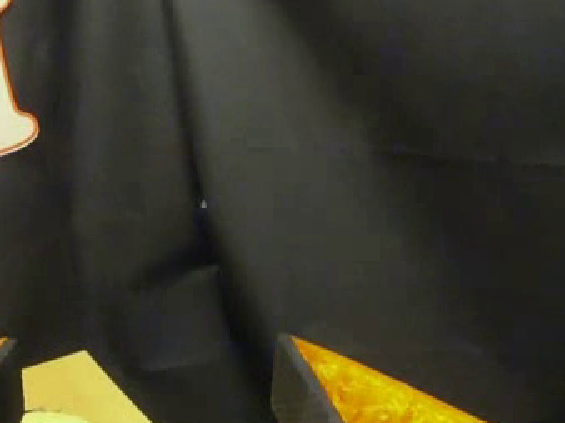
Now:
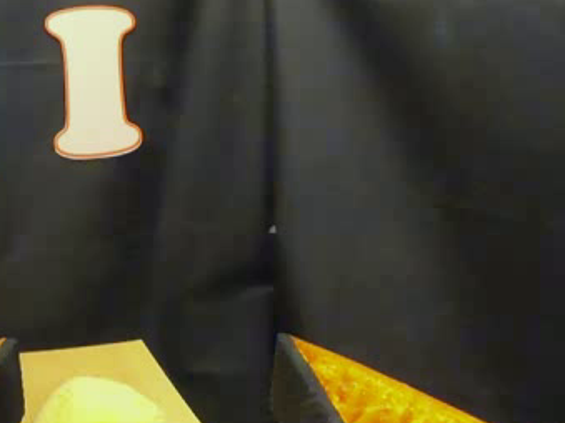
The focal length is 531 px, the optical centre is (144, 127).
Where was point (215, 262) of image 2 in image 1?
[148, 251]
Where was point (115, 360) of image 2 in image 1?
[61, 382]
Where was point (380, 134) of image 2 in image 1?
[308, 86]
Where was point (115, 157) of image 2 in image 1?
[12, 153]
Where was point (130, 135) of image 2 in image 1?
[25, 126]
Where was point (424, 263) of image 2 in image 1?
[384, 226]
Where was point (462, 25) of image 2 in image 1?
out of view
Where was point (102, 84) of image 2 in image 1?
out of view
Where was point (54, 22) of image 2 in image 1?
out of view
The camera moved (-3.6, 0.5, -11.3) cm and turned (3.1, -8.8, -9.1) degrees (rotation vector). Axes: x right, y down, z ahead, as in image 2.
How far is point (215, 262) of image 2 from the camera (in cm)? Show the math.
Match in image 1: (148, 251)
Lens distortion: too large to triangulate
Depth ≈ 98.7 cm
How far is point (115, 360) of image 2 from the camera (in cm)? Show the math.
Match in image 1: (61, 382)
Lens distortion: too large to triangulate
Depth ≈ 80.4 cm
